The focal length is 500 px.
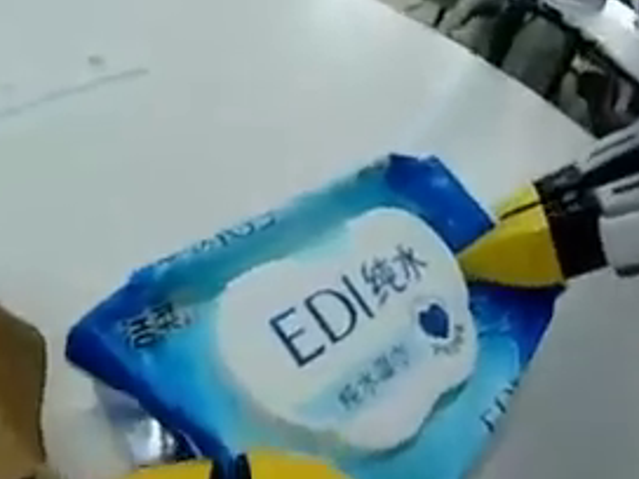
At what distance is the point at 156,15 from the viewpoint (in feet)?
1.610

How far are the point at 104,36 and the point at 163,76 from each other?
0.103m

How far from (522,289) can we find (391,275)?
69 millimetres

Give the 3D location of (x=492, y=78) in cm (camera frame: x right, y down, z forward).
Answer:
(23.4, -20.8, 60.6)

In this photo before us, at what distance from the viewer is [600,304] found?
359 millimetres

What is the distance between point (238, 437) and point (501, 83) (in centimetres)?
60.6

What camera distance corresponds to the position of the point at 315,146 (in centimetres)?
38.6

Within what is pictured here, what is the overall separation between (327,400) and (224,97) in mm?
325

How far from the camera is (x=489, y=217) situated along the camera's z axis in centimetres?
20.6

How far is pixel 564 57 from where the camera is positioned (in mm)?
1665

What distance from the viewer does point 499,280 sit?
0.640 ft

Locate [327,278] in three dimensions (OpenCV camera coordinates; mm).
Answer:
(3, 13, 164)

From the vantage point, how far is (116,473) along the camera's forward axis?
0.186 metres

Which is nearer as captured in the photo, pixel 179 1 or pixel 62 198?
pixel 62 198

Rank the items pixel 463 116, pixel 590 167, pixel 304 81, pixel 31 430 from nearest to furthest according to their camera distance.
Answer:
pixel 31 430 < pixel 590 167 < pixel 304 81 < pixel 463 116

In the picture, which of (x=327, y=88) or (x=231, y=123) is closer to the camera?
(x=231, y=123)

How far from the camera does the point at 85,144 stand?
32.2 cm
